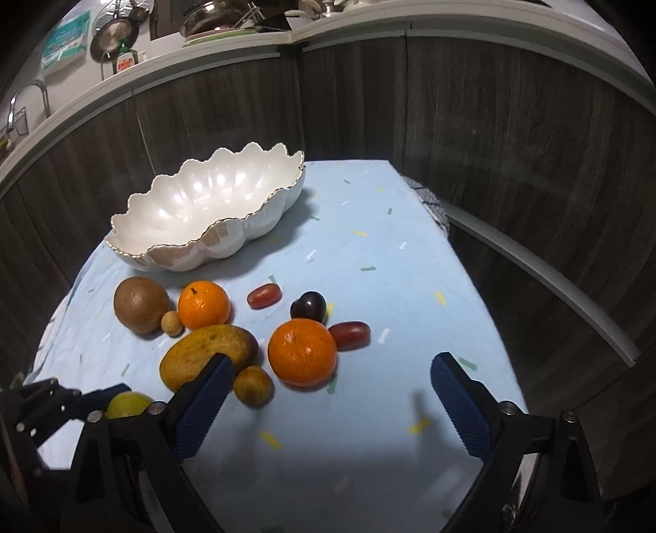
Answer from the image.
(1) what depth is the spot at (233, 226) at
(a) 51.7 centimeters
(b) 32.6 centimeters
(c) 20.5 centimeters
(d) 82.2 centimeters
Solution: c
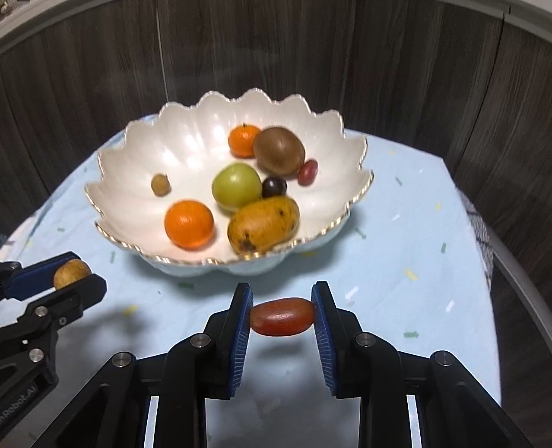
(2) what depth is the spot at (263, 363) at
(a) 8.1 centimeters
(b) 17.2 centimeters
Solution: b
